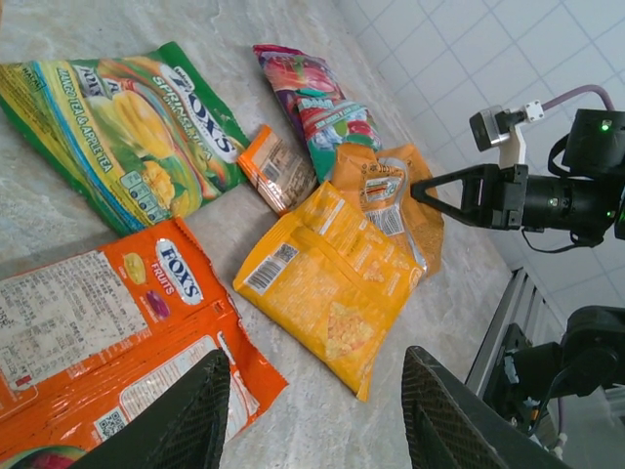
* **closer to viewer the point at (492,17) vs the point at (17,366):** the point at (17,366)
* **farthest of the point at (196,106) and the point at (606,282):** the point at (606,282)
* **the point at (383,376) z distance from camera:** 34 cm
* **real distance the point at (245,140) to the point at (606,282):** 69 cm
* **distance from the point at (107,29) to the point at (383,376):** 38 cm
* **dist the point at (196,106) to the point at (492,17):** 61 cm
* **the point at (245,140) depth (from camera):** 36 cm
